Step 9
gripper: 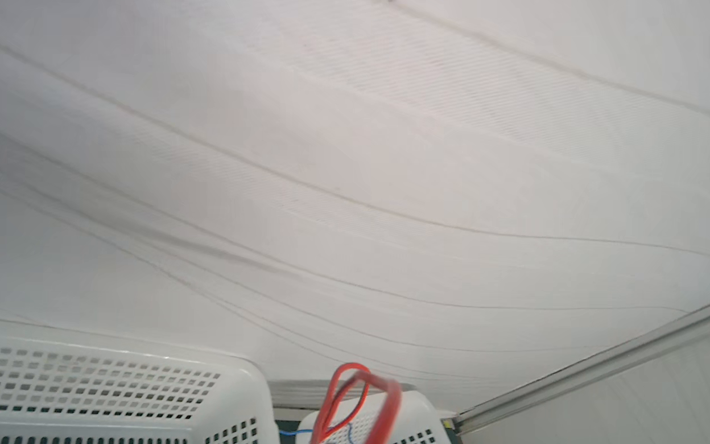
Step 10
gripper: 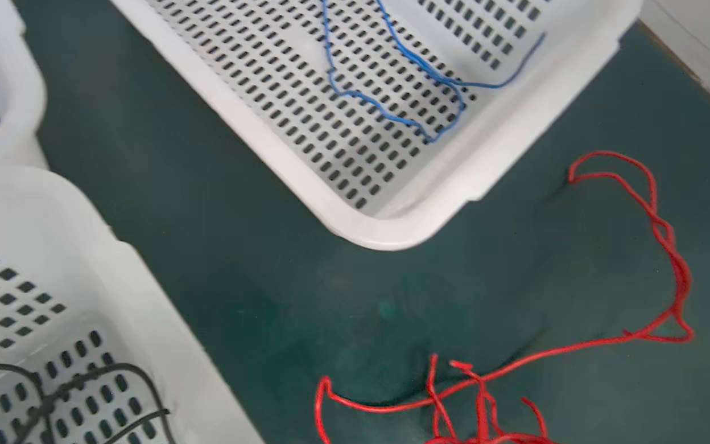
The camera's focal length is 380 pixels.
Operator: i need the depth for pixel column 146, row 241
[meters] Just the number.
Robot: 0.252
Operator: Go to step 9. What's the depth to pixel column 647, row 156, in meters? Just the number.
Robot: 0.292
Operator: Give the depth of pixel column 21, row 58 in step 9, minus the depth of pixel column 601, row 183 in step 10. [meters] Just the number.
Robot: -0.210
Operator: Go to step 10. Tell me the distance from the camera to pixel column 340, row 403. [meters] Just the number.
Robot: 0.241
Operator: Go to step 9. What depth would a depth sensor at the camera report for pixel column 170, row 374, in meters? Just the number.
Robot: 0.339
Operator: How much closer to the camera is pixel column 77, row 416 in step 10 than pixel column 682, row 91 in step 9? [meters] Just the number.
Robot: 0.052
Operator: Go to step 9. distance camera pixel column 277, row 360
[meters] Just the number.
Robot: 0.407
